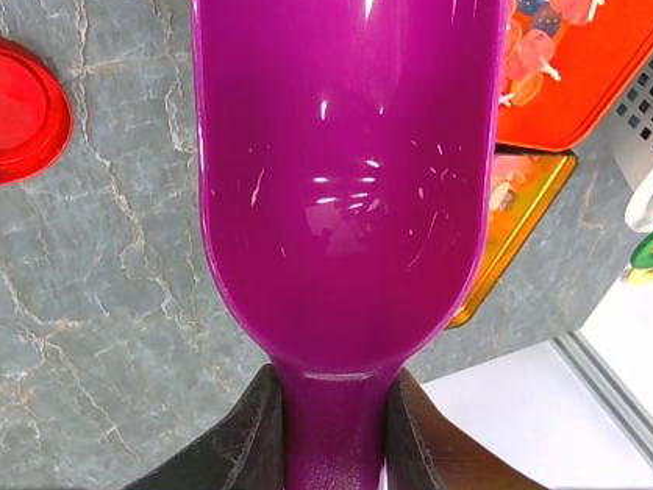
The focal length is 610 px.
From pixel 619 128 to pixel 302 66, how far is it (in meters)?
0.32

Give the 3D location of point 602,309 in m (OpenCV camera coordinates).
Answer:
(0.348, 0.082, 0.754)

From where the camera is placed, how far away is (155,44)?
27.8 cm

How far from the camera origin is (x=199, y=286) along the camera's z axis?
1.313 ft

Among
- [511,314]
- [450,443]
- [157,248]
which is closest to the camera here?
[450,443]

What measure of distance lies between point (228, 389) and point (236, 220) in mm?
406

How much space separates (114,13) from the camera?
261mm

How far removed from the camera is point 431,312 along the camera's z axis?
12.0 centimetres

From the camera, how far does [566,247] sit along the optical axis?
0.59 metres

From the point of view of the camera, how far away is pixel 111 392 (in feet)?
1.43

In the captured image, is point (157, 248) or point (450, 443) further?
point (157, 248)

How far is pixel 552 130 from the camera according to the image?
37.6 centimetres

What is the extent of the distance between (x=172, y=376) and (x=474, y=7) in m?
0.40

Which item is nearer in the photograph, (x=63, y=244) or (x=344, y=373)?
(x=344, y=373)

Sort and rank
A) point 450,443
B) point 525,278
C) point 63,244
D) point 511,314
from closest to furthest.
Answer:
point 450,443 < point 63,244 < point 525,278 < point 511,314

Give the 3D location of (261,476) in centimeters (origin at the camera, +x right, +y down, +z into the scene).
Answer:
(-0.9, 3.4, 8.7)

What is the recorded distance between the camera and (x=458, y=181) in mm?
120

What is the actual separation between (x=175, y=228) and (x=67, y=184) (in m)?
0.07

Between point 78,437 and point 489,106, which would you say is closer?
point 489,106

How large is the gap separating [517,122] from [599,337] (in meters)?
0.49

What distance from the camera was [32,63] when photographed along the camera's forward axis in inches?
10.00

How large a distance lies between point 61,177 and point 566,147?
0.922ft

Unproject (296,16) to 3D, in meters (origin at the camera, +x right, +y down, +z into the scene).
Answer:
(-0.006, -0.045, 0.124)
